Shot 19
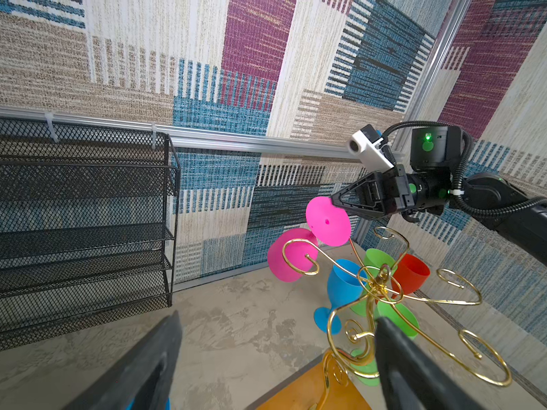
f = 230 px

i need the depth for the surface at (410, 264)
26.2 inches
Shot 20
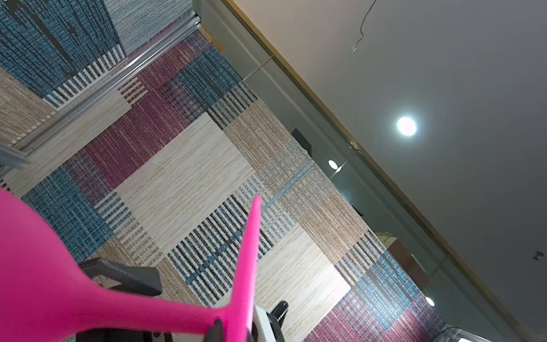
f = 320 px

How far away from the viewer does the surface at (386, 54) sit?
81.2 inches
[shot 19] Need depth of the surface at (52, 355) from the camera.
17.0 inches
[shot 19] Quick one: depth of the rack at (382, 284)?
11.4 inches
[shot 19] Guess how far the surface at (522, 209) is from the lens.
12.0 inches
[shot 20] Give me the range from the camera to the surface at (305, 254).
32.6 inches
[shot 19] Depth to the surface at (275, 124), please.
22.2 inches
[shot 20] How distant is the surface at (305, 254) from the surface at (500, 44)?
55.3 inches
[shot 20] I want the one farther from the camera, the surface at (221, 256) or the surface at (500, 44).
the surface at (500, 44)
